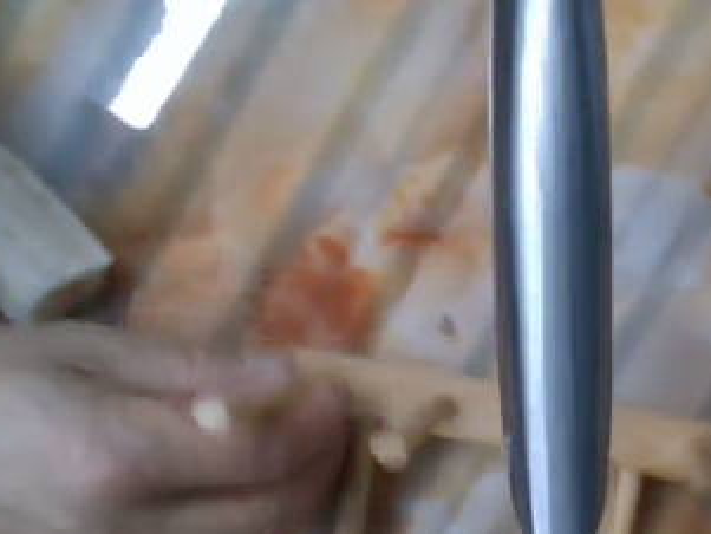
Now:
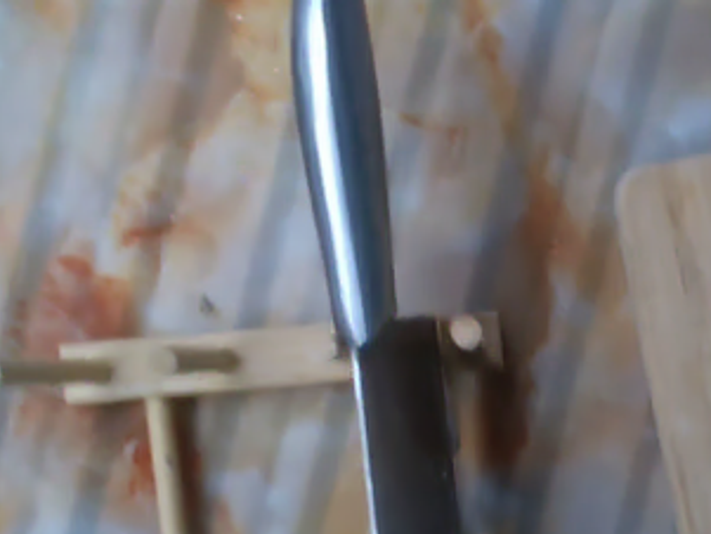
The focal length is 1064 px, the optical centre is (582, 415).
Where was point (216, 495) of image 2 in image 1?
[400, 513]
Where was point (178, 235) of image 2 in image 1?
[441, 247]
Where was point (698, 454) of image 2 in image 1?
out of view
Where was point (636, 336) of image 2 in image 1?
out of view
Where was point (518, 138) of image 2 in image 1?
out of view
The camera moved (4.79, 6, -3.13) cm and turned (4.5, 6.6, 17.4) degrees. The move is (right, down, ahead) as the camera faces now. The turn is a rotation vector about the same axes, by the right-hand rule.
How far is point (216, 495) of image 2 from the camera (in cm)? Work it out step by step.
In image 1: (400, 513)
Lens distortion: small
Corrected for the turn = (400, 513) rotated by (-4.5, -6.6, -17.4) degrees = (322, 671)
Parallax in y = 671 - 495 = 176 px
Pixels from centre = 671 - 415 = 256 px
Depth = (focal length * move down - pixels from centre * move ahead) / parallax = (1064 * 6 - 256 * (-3.13)) / 176 = (6384 - (-801.28)) / 176 = 7185.28 / 176 = 40.8 cm
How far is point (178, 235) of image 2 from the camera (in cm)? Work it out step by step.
In image 1: (441, 247)
Lens distortion: small
Corrected for the turn = (441, 247) rotated by (-4.5, -6.6, -17.4) degrees = (285, 397)
Parallax in y = 397 - 235 = 162 px
Pixels from centre = 397 - 415 = -18 px
Depth = (focal length * move down - pixels from centre * move ahead) / parallax = (1064 * 6 - (-18) * (-3.13)) / 162 = (6384 - 56.34) / 162 = 6327.66 / 162 = 39.1 cm
